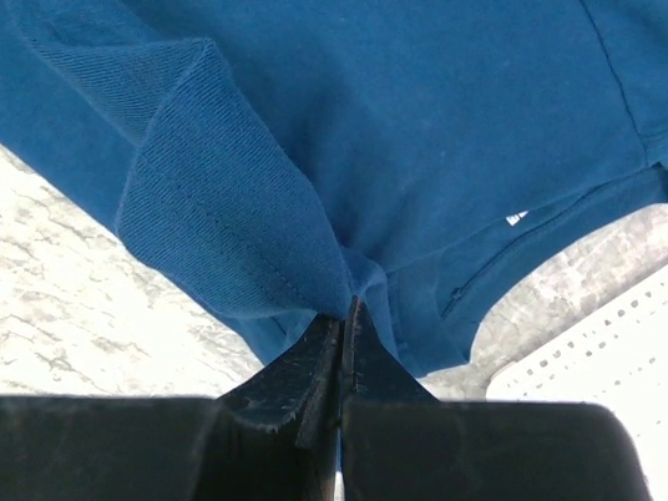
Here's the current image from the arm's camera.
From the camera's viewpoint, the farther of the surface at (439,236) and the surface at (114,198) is the surface at (439,236).
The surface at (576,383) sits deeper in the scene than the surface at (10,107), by 5.6 inches.
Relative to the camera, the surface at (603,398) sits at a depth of 13.0 inches.
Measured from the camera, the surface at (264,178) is 5.2 inches away.
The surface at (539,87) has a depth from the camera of 8.2 inches.
